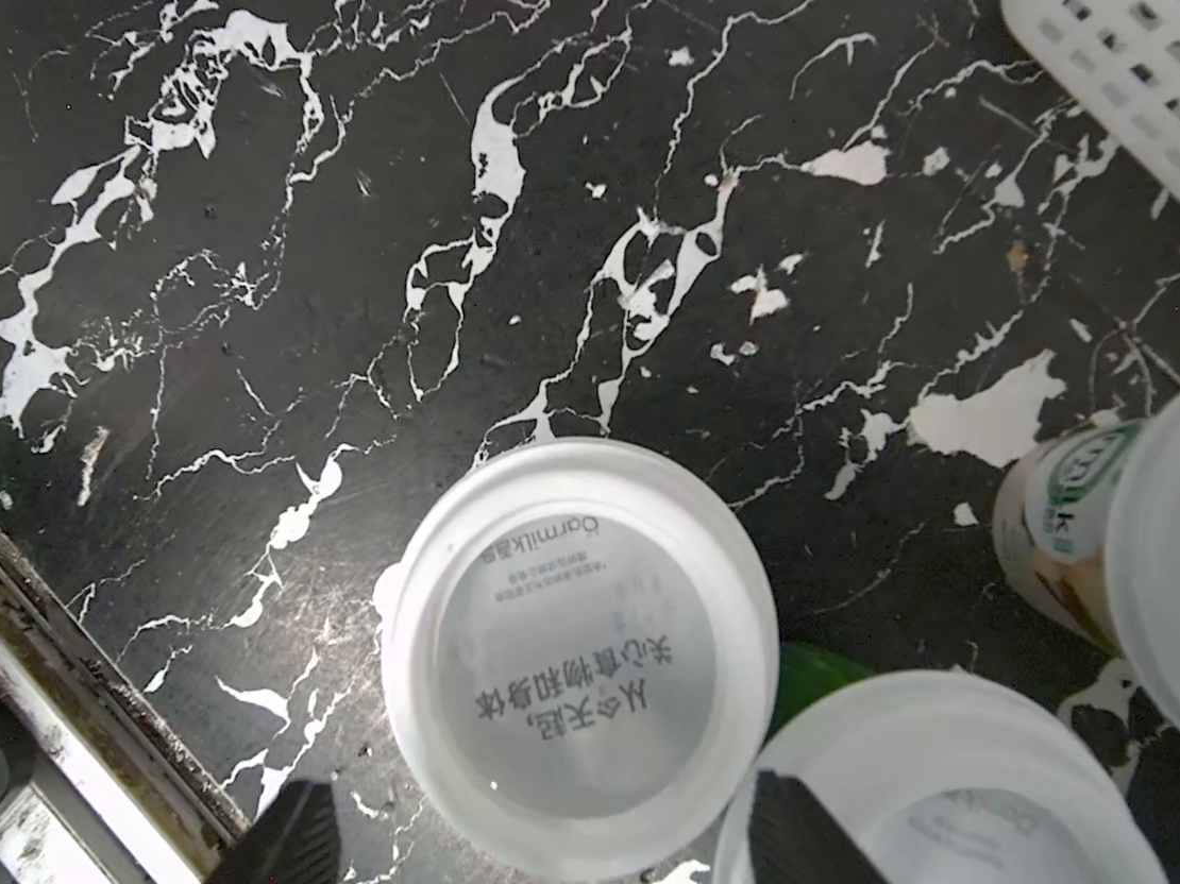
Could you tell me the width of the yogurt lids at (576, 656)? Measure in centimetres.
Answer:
about 7.0 centimetres
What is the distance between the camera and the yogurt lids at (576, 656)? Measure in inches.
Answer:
about 5.2 inches
